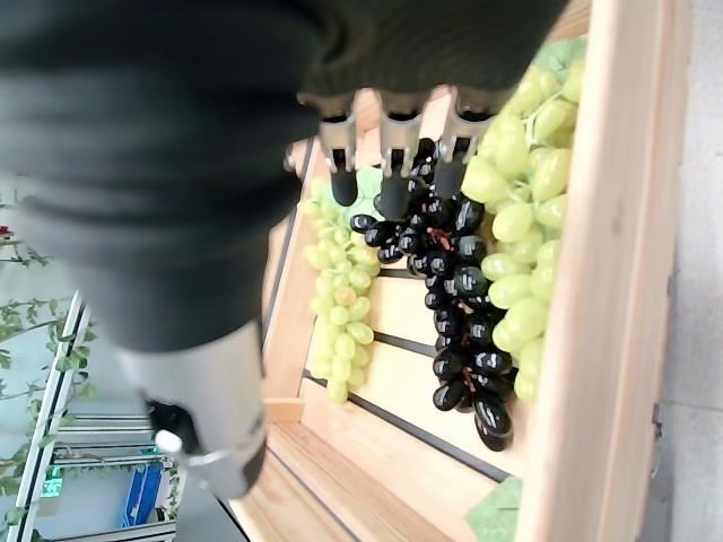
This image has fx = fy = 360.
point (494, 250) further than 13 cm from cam yes
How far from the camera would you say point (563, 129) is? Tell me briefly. Somewhere near 19.1 cm.
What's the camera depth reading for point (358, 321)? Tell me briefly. The depth is 33.7 cm.
